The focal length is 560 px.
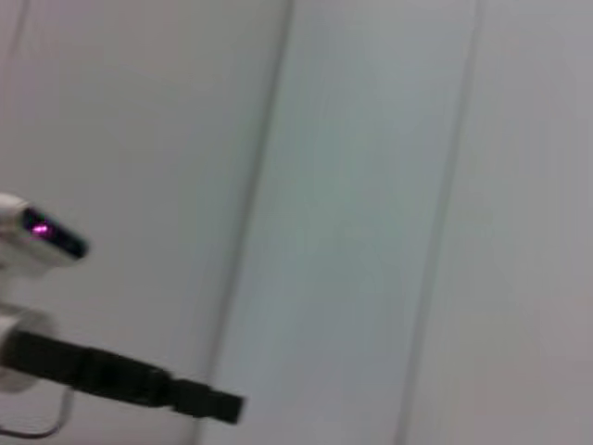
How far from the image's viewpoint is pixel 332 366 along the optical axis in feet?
2.03

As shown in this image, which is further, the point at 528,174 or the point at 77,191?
the point at 77,191

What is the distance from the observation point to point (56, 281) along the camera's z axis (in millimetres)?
741

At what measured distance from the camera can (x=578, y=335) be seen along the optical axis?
41.6 cm

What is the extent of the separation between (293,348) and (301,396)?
5.8 cm

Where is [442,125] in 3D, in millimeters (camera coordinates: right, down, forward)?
(140, -99, 565)

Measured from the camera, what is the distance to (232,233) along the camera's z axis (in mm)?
894

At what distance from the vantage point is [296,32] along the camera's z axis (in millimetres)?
832

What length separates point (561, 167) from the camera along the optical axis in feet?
1.50

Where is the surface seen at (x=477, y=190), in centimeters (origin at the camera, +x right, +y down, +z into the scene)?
(16.0, -3.0, 51.5)

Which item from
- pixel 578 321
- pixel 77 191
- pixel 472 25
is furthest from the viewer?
pixel 77 191

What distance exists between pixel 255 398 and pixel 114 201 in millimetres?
329

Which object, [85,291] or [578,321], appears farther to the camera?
[85,291]

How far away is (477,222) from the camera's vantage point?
1.665ft

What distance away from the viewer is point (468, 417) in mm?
470

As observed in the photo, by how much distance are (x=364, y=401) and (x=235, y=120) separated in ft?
1.60

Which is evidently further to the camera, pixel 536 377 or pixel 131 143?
pixel 131 143

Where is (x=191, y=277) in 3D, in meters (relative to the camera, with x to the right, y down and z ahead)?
(-0.170, 0.082, 0.859)

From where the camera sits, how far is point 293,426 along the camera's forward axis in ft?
2.12

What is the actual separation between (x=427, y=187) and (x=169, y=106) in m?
0.43

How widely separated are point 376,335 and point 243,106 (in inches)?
18.03

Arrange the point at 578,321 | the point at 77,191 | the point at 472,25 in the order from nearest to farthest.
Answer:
the point at 578,321, the point at 472,25, the point at 77,191

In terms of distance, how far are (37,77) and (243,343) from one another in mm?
433
